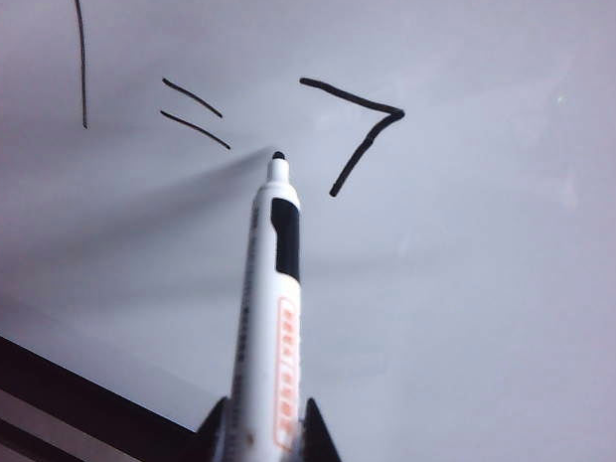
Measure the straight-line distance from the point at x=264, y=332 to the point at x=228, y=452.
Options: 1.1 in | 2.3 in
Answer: 1.1 in
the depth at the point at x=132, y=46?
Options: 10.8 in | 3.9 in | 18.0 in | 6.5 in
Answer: 6.5 in
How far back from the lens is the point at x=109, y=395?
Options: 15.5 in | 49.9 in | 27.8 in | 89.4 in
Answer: 15.5 in
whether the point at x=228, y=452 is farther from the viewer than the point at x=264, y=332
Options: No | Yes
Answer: No
